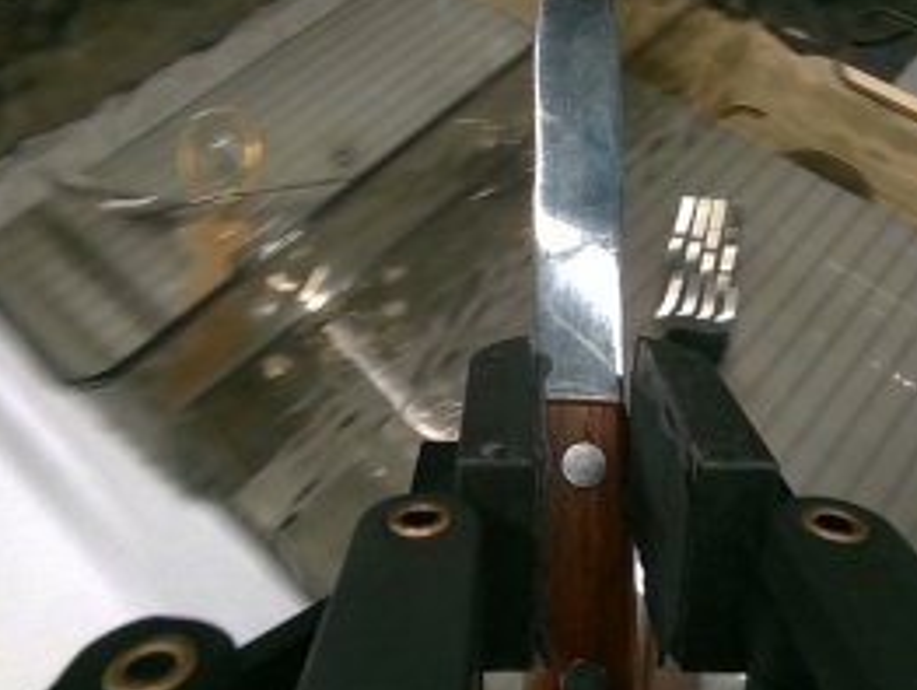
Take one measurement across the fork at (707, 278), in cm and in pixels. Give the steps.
True span ≈ 2.1 cm
Opposite edges: (670, 271), (732, 283)
Apparent span = sqrt((732 - 670)^2 + (283 - 271)^2) = 63 px
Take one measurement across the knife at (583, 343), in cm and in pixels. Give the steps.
True span ≈ 1.0 cm
Opposite edges: (538, 342), (622, 344)
Apparent span = sqrt((622 - 538)^2 + (344 - 342)^2) = 84 px
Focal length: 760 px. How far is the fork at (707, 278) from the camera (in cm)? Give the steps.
Depth = focal length * true span / apparent span = 760 * 2.1 / 63 = 25.3 cm
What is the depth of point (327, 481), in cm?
23.1
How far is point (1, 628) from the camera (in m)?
0.21
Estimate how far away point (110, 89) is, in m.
0.32
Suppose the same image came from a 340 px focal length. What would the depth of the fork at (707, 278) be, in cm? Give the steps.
Depth = focal length * true span / apparent span = 340 * 2.1 / 63 = 11.3 cm
